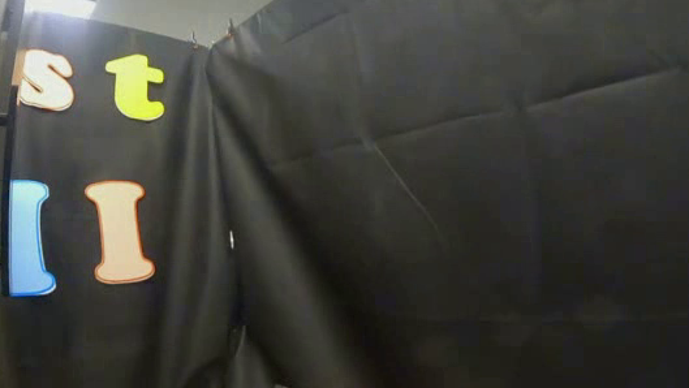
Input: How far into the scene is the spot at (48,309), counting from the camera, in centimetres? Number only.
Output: 75.1
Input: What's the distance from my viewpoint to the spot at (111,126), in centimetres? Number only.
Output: 97.8
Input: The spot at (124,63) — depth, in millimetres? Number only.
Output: 1067
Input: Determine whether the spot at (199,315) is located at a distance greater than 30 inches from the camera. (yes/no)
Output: Yes.
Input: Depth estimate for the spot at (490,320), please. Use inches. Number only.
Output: 27.4
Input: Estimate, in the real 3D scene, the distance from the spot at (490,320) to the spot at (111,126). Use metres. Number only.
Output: 1.044
